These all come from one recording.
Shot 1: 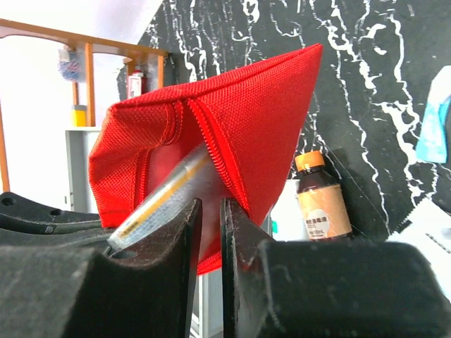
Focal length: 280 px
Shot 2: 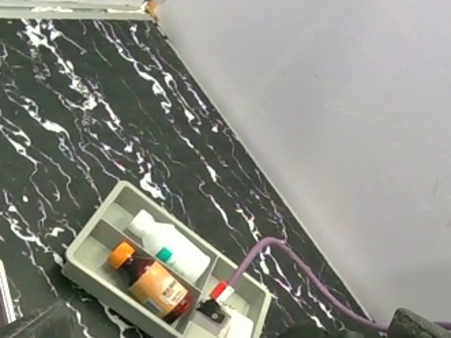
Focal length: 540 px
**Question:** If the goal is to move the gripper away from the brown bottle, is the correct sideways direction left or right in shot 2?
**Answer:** right

